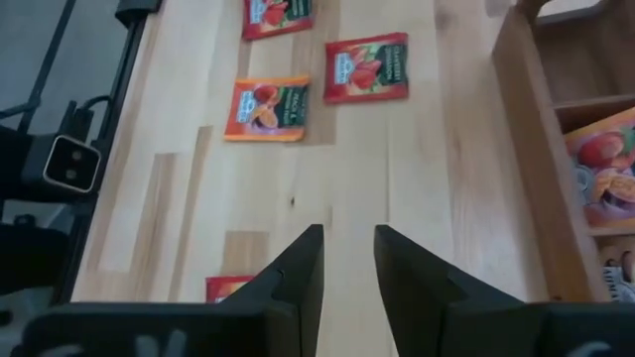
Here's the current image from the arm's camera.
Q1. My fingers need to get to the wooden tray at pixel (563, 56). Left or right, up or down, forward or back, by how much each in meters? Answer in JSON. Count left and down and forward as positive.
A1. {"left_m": -0.18, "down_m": -0.06, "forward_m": 0.17}

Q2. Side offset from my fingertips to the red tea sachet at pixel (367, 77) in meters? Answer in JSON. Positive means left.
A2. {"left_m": -0.03}

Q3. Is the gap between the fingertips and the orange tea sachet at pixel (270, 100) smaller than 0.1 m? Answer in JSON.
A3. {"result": false}

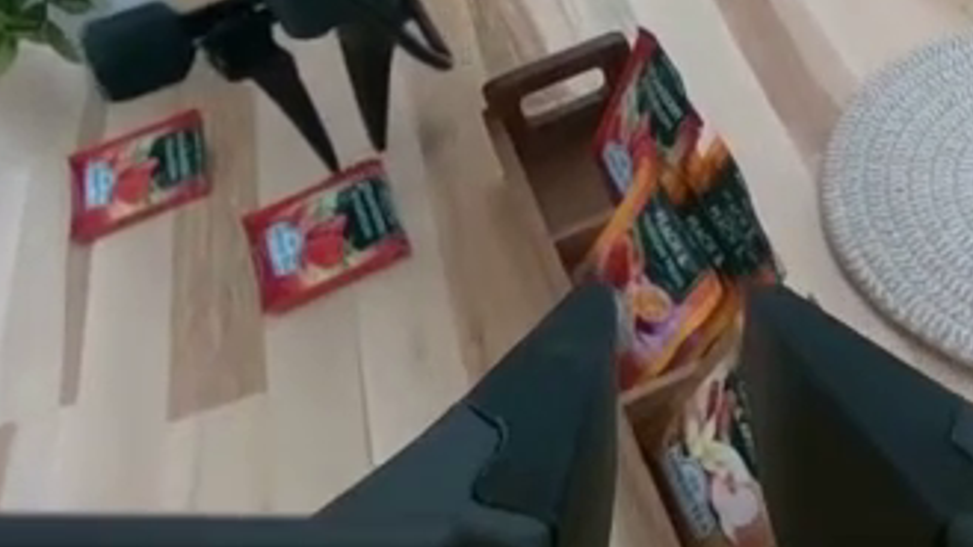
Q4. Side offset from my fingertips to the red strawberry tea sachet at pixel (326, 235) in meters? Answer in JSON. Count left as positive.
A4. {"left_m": 0.14}

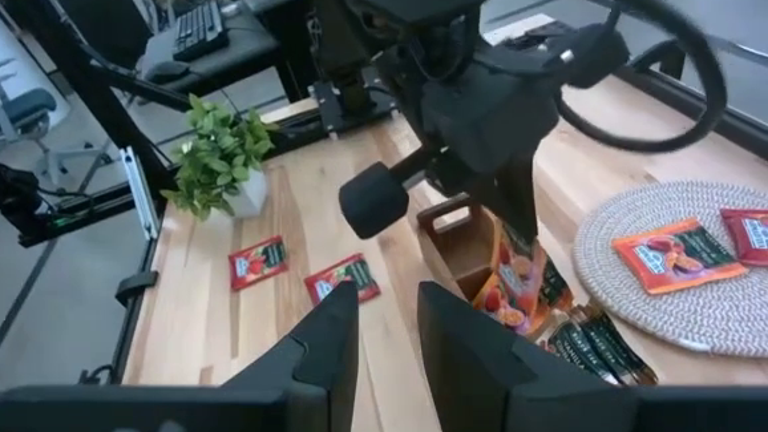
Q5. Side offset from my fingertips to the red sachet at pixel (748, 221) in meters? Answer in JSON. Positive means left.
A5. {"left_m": -0.34}

